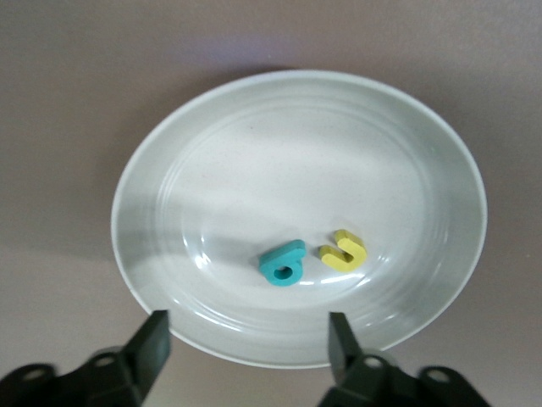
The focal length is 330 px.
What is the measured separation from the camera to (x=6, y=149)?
171 mm

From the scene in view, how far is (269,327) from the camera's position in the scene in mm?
231

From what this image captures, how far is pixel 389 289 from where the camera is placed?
212 millimetres

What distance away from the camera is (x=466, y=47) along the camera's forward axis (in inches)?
5.77

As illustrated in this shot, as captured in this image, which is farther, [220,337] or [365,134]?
[220,337]

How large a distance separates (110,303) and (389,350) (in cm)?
21.7

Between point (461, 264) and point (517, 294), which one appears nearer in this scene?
point (461, 264)

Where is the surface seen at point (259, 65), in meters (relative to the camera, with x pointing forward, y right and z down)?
(0.151, -0.006, -0.064)

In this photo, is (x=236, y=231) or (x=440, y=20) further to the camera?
(x=236, y=231)

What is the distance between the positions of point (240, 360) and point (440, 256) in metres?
0.147

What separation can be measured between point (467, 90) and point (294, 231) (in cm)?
11.4

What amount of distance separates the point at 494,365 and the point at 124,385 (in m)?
0.300

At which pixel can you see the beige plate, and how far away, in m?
(170, 170), 0.166 m

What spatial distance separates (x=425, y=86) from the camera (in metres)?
0.155

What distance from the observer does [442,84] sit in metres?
0.155

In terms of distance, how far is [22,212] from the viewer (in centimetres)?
19.2

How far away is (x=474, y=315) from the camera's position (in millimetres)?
240

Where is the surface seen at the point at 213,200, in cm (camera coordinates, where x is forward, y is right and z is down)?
(18.1, -3.3, -0.2)
